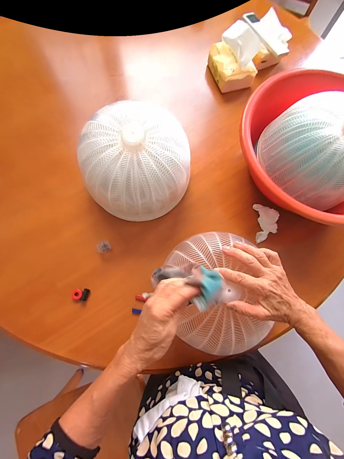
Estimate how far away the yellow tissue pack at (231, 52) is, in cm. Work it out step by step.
Edges: (237, 20), (236, 90)
True span ≈ 19.1 cm
Apparent span = √((237 - 236)² + (90 - 20)²) = 70 px
Focal length ≈ 200 px
Distance from the camera = focal length · true span / apparent span = 200 · 19.1 / 70 = 54.6 cm
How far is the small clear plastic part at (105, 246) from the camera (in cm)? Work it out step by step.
Edges: (97, 250), (110, 245)
True span ≈ 3.2 cm
Apparent span = √((110 - 97)² + (250 - 245)²) = 14 px
Distance from the camera = focal length · true span / apparent span = 200 · 3.2 / 14 = 45.7 cm
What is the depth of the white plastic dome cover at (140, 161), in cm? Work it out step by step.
Edges: (133, 100), (133, 221)
True span ≈ 26.0 cm
Apparent span = 221 - 100 = 121 px
Distance from the camera = focal length · true span / apparent span = 200 · 26.0 / 121 = 43.0 cm
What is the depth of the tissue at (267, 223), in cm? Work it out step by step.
Edges: (256, 203), (259, 243)
True span ≈ 9.3 cm
Apparent span = √((259 - 256)² + (243 - 203)²) = 40 px
Distance from the camera = focal length · true span / apparent span = 200 · 9.3 / 40 = 46.5 cm
